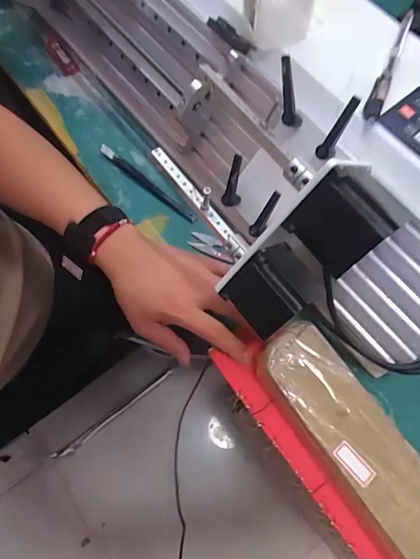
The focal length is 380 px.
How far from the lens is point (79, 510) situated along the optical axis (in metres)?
1.01

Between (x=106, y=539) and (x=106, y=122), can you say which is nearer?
(x=106, y=122)

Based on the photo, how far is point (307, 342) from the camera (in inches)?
13.28

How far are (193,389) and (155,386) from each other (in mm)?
110

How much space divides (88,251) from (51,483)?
0.91 meters

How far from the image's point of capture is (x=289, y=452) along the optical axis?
0.36 meters

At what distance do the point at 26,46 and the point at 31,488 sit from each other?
1036 mm

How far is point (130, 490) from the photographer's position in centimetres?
102.8

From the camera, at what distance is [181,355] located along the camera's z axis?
42.1cm

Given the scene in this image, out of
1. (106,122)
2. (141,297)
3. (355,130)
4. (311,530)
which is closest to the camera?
(355,130)

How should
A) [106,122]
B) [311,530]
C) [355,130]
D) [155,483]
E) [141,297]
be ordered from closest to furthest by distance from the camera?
[355,130] → [141,297] → [106,122] → [311,530] → [155,483]

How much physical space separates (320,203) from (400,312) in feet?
0.55

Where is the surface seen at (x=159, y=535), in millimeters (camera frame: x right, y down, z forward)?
(-129, 652, 976)

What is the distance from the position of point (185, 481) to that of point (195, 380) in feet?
0.90

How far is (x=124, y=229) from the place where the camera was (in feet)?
1.37

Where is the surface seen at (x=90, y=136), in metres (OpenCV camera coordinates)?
(-0.159, -0.190, 0.509)

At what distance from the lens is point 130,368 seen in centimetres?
110.6

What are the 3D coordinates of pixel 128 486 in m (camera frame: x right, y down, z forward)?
(-0.218, 0.558, 1.032)

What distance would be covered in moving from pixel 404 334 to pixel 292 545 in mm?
827

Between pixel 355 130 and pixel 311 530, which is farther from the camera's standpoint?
pixel 311 530

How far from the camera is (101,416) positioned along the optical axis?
1073 mm

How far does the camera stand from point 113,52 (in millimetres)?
479

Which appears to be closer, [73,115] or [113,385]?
[73,115]
